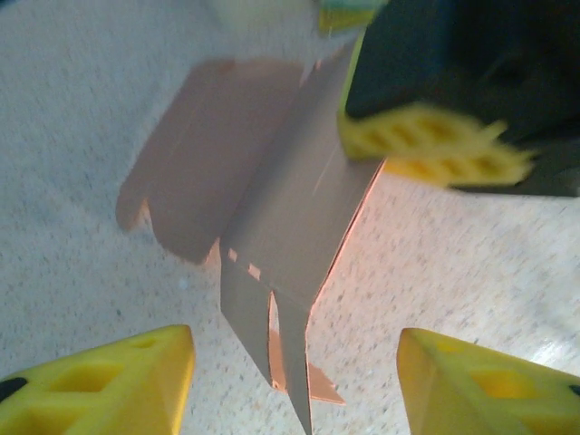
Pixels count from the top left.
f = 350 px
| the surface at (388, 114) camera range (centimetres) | 8.3 |
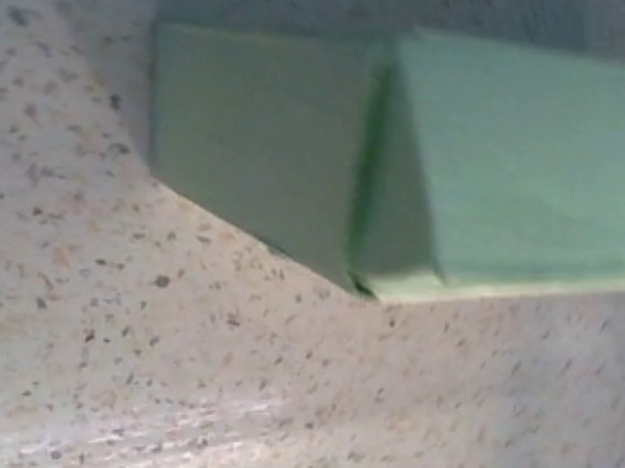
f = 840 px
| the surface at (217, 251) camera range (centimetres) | 23.0 |
